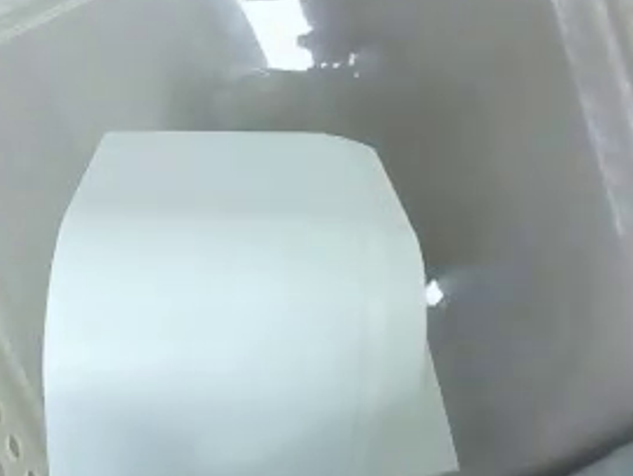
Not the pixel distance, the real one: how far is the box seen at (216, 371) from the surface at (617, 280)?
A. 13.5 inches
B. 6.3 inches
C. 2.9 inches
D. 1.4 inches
B
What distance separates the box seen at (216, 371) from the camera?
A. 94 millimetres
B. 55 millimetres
A
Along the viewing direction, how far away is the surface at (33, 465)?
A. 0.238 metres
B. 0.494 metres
A
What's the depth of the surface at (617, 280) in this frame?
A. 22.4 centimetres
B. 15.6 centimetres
A
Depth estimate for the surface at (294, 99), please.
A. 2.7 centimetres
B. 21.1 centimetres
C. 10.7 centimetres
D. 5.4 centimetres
B
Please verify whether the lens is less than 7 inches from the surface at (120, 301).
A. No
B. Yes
B
